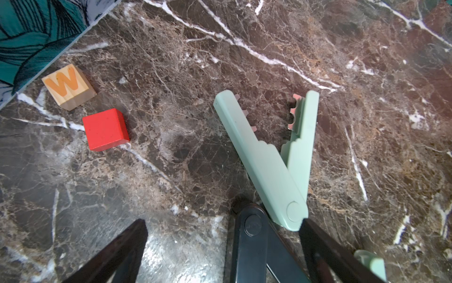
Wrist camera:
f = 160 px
I need to point straight at the lettered wooden block at [68, 86]. How much left/right, how much up/down?
Go 144mm left and 61mm up.
sideways move needed to align with the mint pliers at [261, 162]?
Looks like 38mm right.
Is the dark pliers at [252, 244] within a radius of 30mm around the gripper fingertips?
no
What is the red block at [105, 129]'s position relative to the fingertips, in the tool frame?
You'd move 107mm left, 28mm up and 71mm forward.
60mm forward along the gripper axis — would that still leave it short of the lettered wooden block at [68, 86]?
yes
